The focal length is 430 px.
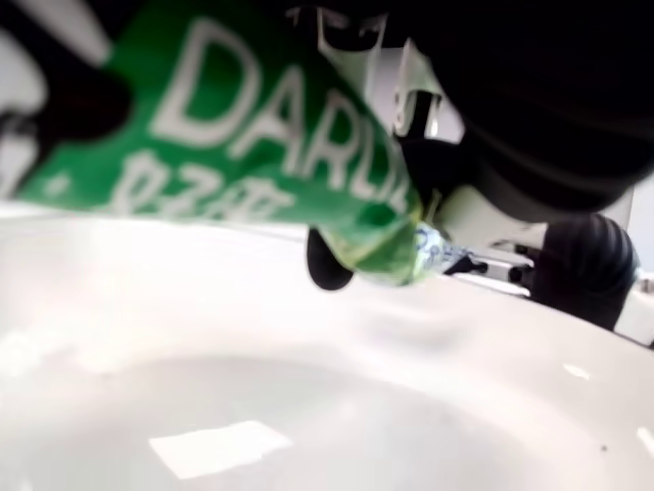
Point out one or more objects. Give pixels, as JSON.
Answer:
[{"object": "green toothpaste tube", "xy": [235, 153]}]

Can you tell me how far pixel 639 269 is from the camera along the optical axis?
175mm

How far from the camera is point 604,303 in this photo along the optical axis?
180mm

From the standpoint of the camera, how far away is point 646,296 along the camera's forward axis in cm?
15.2

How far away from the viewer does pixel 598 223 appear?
180 mm

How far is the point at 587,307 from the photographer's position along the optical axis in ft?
0.617

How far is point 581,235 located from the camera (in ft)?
0.599
